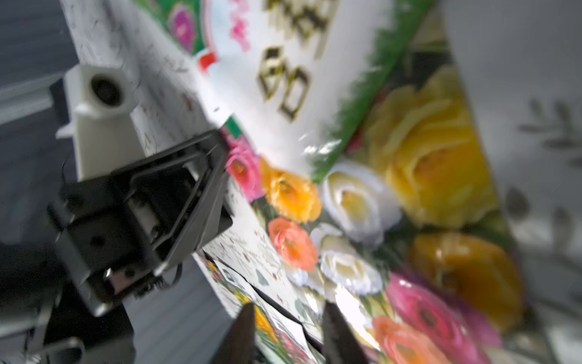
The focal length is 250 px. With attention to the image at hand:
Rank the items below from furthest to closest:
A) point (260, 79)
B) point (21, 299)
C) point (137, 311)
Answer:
point (137, 311)
point (21, 299)
point (260, 79)

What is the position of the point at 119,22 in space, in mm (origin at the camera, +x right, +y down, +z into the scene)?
(-123, -107, 175)

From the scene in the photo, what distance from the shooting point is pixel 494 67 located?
1.64 inches

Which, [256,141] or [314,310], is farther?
[314,310]

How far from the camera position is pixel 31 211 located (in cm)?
58.8

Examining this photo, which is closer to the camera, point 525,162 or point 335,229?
point 525,162

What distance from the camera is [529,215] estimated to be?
49 millimetres

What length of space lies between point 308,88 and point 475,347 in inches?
3.54

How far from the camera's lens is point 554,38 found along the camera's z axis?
35 mm

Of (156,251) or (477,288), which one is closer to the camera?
(477,288)

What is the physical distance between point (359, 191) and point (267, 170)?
0.173ft

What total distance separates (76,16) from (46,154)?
1.590ft

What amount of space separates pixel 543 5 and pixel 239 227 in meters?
0.198

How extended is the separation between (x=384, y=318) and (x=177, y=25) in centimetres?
15.5

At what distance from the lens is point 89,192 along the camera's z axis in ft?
0.444

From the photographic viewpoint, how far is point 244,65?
0.091 meters

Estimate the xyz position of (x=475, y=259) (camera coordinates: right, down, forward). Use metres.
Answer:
(0.046, 0.018, 0.062)

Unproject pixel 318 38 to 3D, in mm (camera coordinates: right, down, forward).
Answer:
(7, -35, 63)

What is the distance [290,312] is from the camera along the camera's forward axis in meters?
0.220

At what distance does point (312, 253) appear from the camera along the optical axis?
5.10 inches

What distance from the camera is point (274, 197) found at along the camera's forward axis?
0.130m

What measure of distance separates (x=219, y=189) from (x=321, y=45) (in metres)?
0.105

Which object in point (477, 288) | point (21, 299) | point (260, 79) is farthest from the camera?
point (21, 299)
